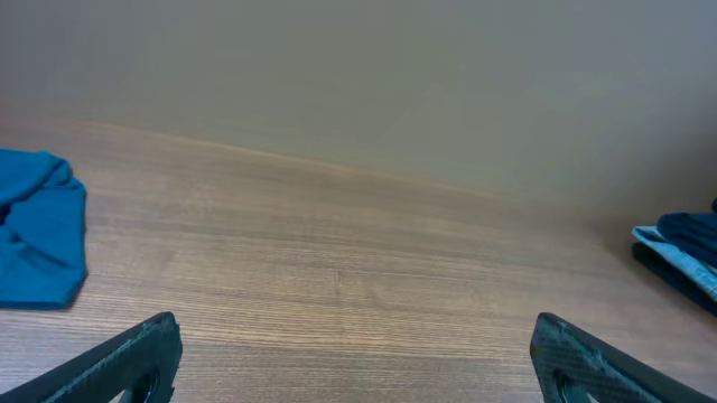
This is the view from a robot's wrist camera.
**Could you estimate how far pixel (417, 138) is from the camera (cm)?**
About 63.1 cm

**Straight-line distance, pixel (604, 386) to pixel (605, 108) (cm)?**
About 72.8 cm

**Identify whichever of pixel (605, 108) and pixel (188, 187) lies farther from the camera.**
Pixel (605, 108)

